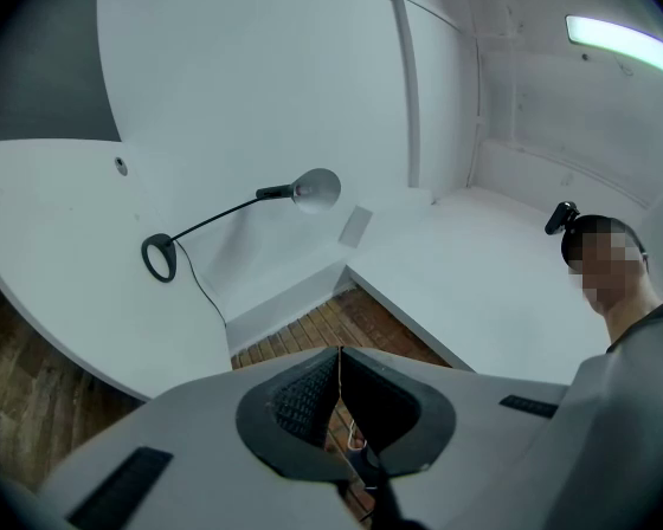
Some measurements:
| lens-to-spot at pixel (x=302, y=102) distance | 52.3cm |
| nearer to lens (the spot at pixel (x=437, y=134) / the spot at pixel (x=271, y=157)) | the spot at pixel (x=271, y=157) |
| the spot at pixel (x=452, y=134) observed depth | 93.6cm |
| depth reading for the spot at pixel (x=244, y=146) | 51.7cm |
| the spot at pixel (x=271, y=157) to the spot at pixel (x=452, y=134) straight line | 125.7cm |
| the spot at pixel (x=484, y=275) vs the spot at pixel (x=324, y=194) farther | the spot at pixel (x=484, y=275) |
